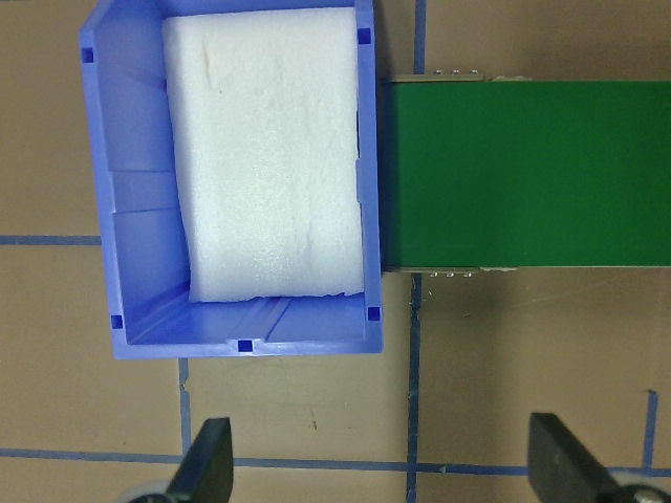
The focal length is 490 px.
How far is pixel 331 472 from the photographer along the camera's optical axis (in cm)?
51.5

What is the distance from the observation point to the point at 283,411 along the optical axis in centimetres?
50.8

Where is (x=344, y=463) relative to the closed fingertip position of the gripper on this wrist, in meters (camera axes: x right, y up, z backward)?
(-0.006, -0.164, -0.352)

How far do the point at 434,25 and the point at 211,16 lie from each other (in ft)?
0.658

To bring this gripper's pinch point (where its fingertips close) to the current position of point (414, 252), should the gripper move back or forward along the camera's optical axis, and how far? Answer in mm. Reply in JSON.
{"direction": "forward", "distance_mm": 246}

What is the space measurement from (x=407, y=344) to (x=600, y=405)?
20.5 cm

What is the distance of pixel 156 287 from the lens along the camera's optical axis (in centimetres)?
40.8

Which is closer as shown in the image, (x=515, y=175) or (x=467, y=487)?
(x=515, y=175)

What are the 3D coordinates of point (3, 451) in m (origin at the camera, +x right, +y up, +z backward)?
(-0.369, -0.218, -0.532)

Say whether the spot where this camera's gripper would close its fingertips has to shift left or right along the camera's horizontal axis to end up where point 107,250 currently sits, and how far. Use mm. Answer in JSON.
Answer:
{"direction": "left", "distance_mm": 180}

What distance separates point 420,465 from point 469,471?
50 millimetres

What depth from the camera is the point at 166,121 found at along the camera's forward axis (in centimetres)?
43.5

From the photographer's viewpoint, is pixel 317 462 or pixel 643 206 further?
pixel 317 462

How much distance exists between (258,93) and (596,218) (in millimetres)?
304

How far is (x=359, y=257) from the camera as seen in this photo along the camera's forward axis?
1.460 feet

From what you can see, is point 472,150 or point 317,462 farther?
point 317,462

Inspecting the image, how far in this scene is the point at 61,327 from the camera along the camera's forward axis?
50.8 cm

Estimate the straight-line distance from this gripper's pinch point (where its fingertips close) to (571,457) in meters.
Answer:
0.062

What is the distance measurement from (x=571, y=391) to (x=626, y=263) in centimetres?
16.0

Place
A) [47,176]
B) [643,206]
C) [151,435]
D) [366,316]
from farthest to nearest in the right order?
[151,435] > [47,176] > [643,206] > [366,316]

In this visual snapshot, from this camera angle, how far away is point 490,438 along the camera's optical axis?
0.501 m

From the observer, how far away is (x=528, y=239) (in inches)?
15.75

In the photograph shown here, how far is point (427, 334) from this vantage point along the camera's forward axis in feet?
1.600

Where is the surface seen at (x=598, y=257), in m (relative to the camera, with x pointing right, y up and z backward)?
(0.213, -0.003, -0.398)

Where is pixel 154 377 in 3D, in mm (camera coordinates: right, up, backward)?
(-193, -130, -510)

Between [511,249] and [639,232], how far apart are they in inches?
4.07

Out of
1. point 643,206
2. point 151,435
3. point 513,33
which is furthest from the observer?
point 151,435
